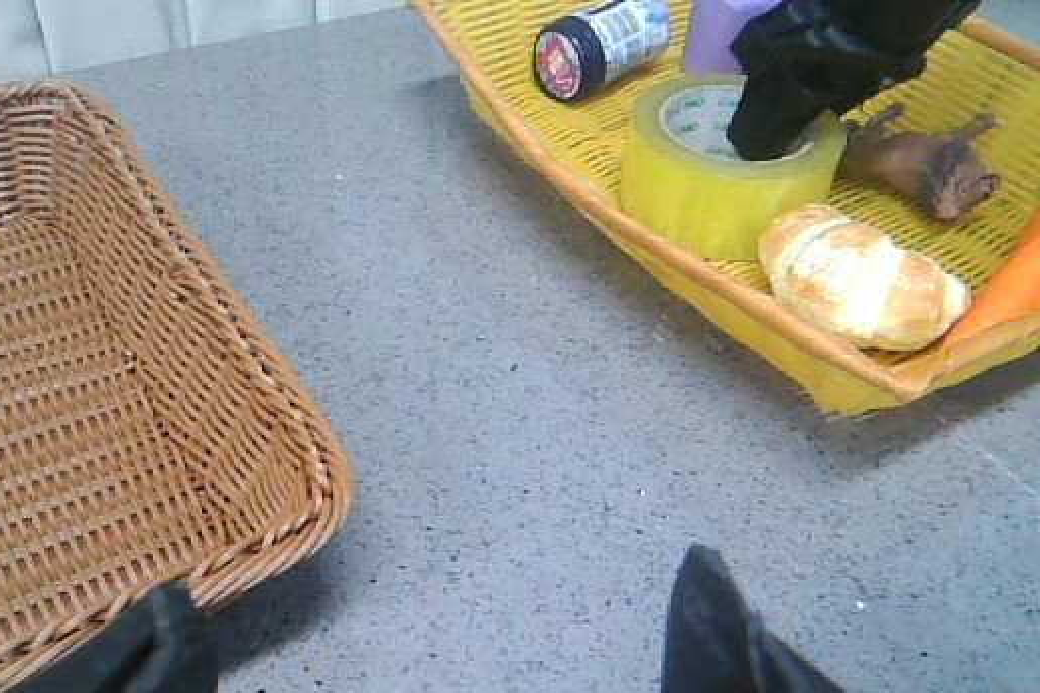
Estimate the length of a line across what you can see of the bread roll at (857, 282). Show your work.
Real span ≈ 9.0 cm
Opposite edges: (766, 232), (944, 330)
Span in pixels = √((944 - 766)² + (330 - 232)²) = 203 px
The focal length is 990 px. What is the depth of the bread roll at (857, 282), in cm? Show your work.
Distance = focal length × real span / span in pixels = 990 × 9.0 / 203 = 43.9 cm
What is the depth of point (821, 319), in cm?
44.1
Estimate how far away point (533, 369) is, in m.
0.464
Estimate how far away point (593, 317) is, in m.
0.492
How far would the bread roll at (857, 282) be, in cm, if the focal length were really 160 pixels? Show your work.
Distance = focal length × real span / span in pixels = 160 × 9.0 / 203 = 7.1 cm
